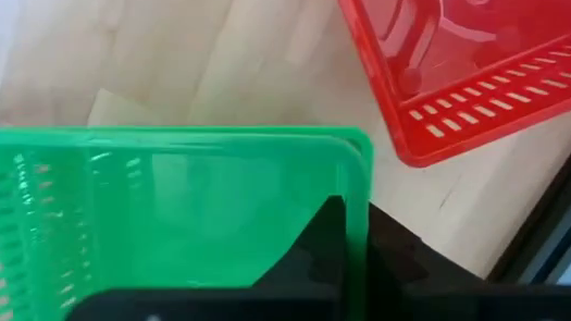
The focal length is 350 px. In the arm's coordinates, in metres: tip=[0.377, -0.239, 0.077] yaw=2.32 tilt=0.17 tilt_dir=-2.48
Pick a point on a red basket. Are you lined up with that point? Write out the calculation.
Red basket: at (498, 44)
Spot straight below the gripper: (326, 164)
Error right in the picture ≈ 0.085 m
Error up in the picture ≈ 0.062 m
Picture right, in the arm's axes = (cos(yaw), sin(yaw)) = (cos(2.32), sin(2.32)) = (-0.681, 0.732)
Picture up, in the arm's axes = (-sin(yaw), cos(yaw)) = (-0.732, -0.681)
Move = error right × picture right + error up × picture up = 0.085 × (-0.681, 0.732) + 0.062 × (-0.732, -0.681) = (-0.103, 0.020) m
New position = tip + move = (0.377, -0.239) + (-0.103, 0.020) = (0.274, -0.219) m
Length of the move = √((-0.103)² + 0.020²) = 0.105 m
Lined up (within 0.02 m)? 0.105 ≥ 0.02, so no
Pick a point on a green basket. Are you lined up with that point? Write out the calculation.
Green basket: at (215, 208)
Spot straight below the gripper: (326, 164)
Error right in the picture ≈ -0.055 m
Error up in the picture ≈ -0.018 m
Picture right, in the arm's axes = (cos(yaw), sin(yaw)) = (cos(2.32), sin(2.32)) = (-0.681, 0.732)
Picture up, in the arm's axes = (-sin(yaw), cos(yaw)) = (-0.732, -0.681)
Move = error right × picture right + error up × picture up = -0.055 × (-0.681, 0.732) + (-0.018) × (-0.732, -0.681) = (0.051, -0.028) m
New position = tip + move = (0.377, -0.239) + (0.051, -0.028) = (0.428, -0.267) m
Length of the move = √(0.051² + (-0.028)²) = 0.058 m
Lined up (within 0.02 m)? 0.058 ≥ 0.02, so no
